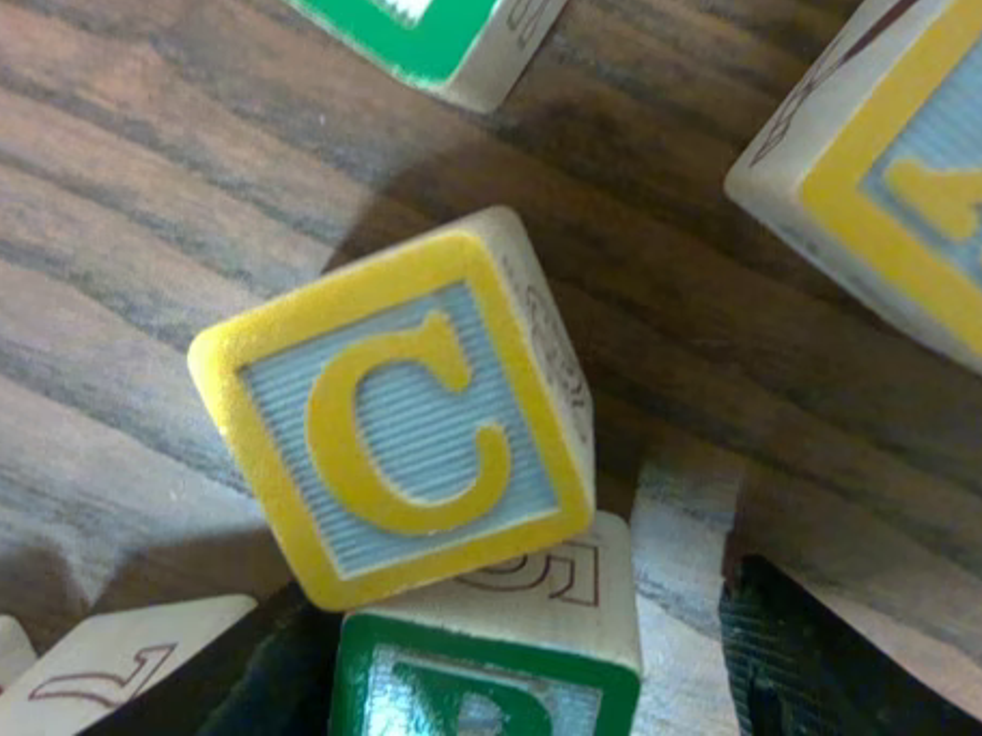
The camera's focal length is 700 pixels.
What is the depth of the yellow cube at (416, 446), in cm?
6.4
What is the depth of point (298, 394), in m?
0.06
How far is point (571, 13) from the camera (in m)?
0.08
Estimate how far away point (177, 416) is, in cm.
9.7
